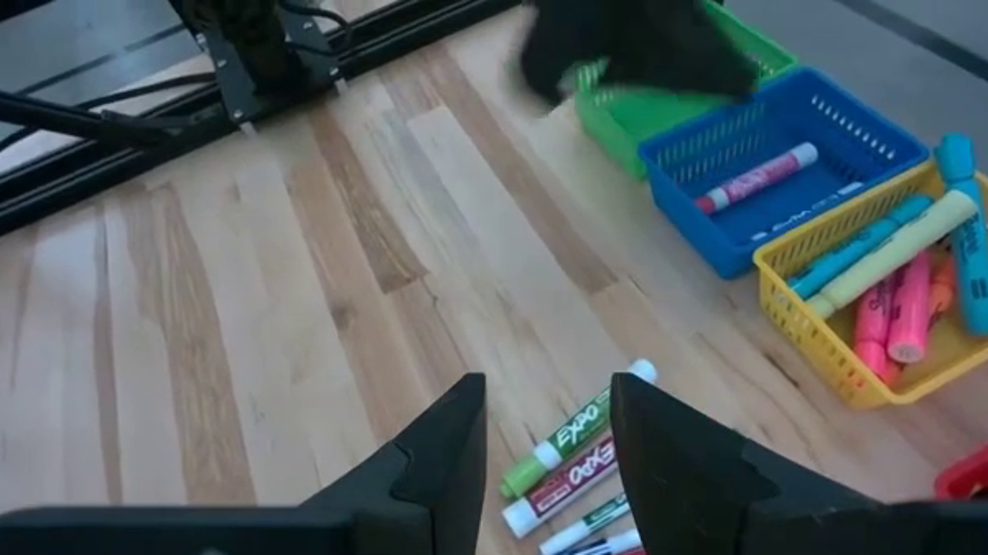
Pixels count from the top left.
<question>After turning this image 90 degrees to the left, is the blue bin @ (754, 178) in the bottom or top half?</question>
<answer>top</answer>
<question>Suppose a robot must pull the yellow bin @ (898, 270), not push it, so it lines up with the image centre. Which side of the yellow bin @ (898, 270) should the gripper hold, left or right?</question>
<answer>left</answer>
